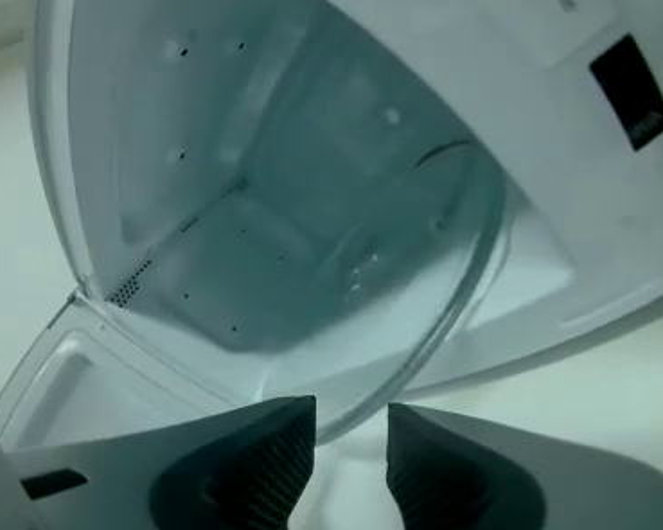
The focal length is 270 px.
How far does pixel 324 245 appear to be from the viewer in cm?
43.1

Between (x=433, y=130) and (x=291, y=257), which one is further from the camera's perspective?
(x=291, y=257)

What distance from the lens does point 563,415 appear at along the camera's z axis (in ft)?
0.249

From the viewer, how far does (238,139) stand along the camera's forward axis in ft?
1.017

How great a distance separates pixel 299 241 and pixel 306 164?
12.2 centimetres

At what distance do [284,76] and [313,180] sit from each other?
0.466 feet

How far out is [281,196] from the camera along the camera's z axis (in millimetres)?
407

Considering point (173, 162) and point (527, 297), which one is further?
point (173, 162)

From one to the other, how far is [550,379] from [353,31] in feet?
1.058

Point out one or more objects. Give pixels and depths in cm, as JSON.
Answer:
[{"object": "plate", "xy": [469, 282], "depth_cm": 10.4}]

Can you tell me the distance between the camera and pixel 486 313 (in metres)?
0.086

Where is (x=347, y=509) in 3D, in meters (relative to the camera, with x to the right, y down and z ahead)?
(0.006, 0.153, 0.136)

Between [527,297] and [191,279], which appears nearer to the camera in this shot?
[527,297]

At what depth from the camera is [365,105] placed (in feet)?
0.904

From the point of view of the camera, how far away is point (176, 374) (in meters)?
0.241

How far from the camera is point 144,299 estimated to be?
253mm

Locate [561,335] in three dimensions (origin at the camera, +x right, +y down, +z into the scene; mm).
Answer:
(80, 25, 74)

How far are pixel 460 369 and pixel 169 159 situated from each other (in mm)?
267
